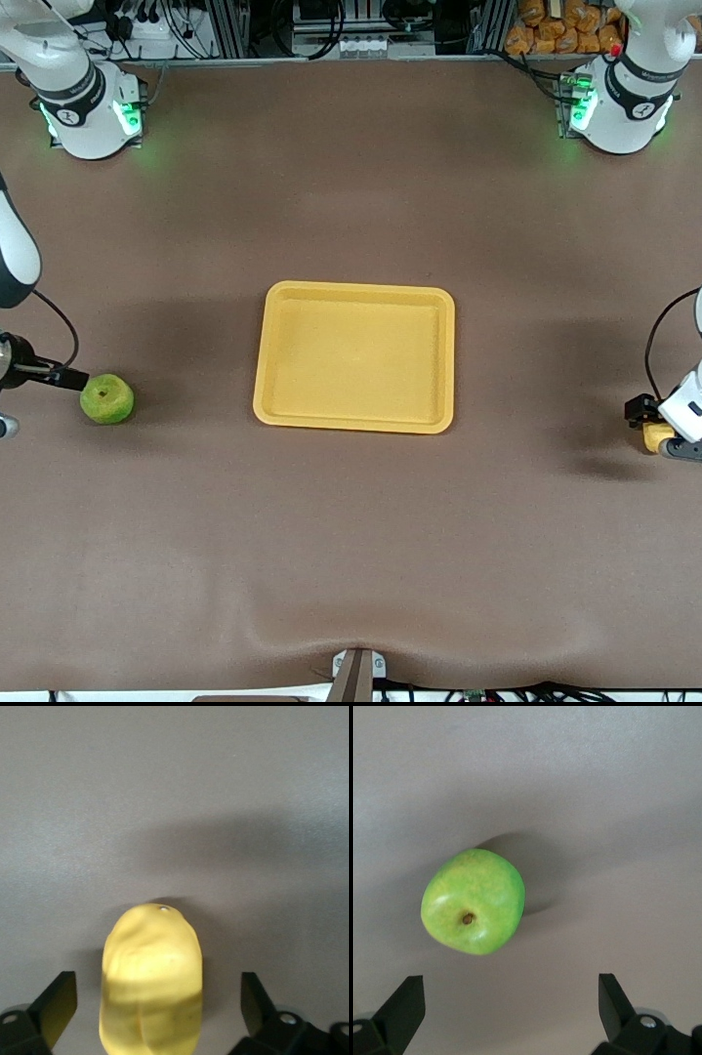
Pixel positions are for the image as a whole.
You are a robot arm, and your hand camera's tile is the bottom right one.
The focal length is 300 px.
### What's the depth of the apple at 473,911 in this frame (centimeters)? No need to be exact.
~21 cm.

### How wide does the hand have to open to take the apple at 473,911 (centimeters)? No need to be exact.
~7 cm.

